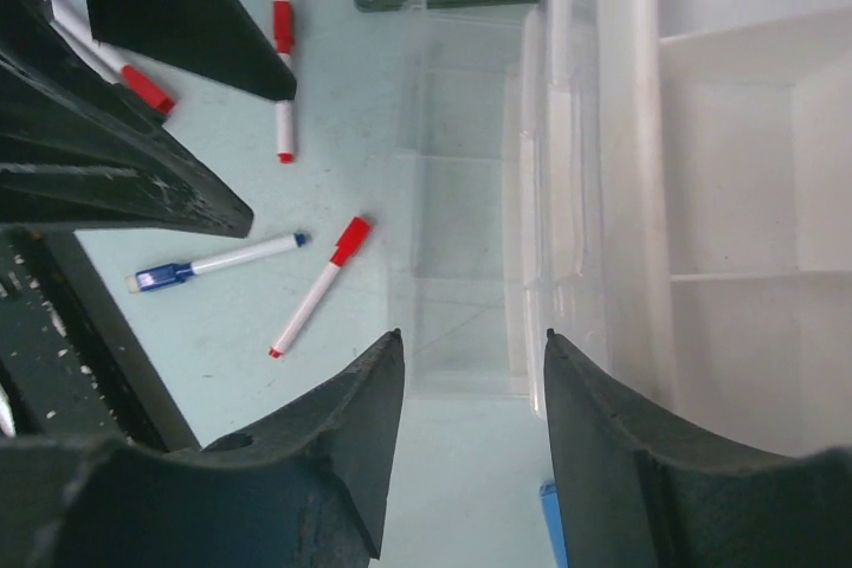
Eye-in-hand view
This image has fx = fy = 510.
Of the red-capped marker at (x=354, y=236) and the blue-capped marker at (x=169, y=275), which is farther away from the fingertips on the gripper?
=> blue-capped marker
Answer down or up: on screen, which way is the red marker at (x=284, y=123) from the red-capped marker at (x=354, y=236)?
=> up
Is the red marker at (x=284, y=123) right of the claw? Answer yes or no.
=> no
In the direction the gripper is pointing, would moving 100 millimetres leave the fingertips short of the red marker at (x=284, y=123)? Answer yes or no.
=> yes
